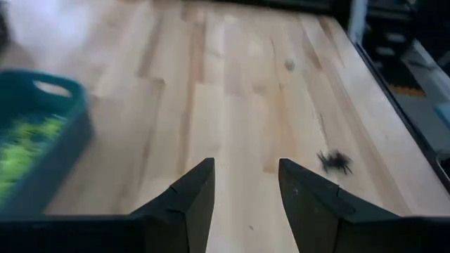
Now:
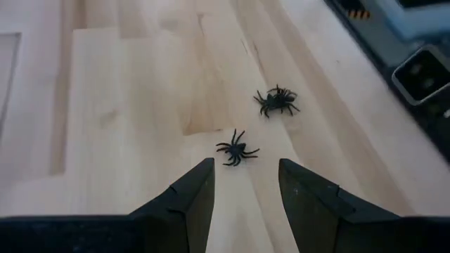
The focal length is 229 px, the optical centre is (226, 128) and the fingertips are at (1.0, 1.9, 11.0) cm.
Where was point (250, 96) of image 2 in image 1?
[314, 153]
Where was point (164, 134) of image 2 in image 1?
[250, 168]
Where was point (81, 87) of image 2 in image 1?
[198, 123]
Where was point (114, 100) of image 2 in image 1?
[219, 136]
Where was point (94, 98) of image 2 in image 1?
[206, 132]
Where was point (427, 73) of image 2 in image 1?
out of view
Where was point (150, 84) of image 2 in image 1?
[243, 130]
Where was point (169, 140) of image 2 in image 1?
[253, 174]
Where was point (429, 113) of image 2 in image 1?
out of view
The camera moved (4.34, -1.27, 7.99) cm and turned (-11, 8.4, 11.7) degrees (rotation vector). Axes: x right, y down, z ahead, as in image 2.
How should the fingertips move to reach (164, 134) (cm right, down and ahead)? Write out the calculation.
In image 1: (250, 168)
Lens distortion: small
Corrected for the turn = (250, 168) rotated by (11, -8.4, -11.7) degrees = (219, 122)
Shift in x = 219 - 164 = 55 px
Pixels from centre = 219 - 226 = -7 px
Depth = (focal length * move right - pixels from centre * move ahead) / shift = (229 * 4.34 - (-7) * 7.99) / 55 = (993.86 - (-55.93)) / 55 = 1049.79 / 55 = 19.1 cm
Right of the camera = (x - centre x) * depth / focal length = (164 - 226) * 19.1 / 229 = -5.2 cm
Down from the camera = (y - centre y) * depth / focal length = (134 - 128) * 19.1 / 229 = 0.5 cm
Offset = (right, down, depth) - fingertips = (-5.2, 0.5, 19.1) - (1.0, 1.9, 11.0) = (-6.2, -1.4, 8.1) cm
Between the fingers? no
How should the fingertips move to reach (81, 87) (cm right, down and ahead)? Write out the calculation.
In image 1: (198, 123)
Lens distortion: small
Corrected for the turn = (198, 123) rotated by (11, -8.4, -11.7) degrees = (157, 87)
Shift in x = 157 - 81 = 76 px
Pixels from centre = 157 - 226 = -69 px
Depth = (focal length * move right - pixels from centre * move ahead) / shift = (229 * 4.34 - (-69) * 7.99) / 76 = (993.86 - (-551.31)) / 76 = 1545.17 / 76 = 20.3 cm
Right of the camera ~ -13.1 cm
Down from the camera ~ -3.7 cm
Offset = (right, down, depth) - fingertips = (-13.1, -3.7, 20.3) - (1.0, 1.9, 11.0) = (-14.1, -5.6, 9.3) cm
Between the fingers? no
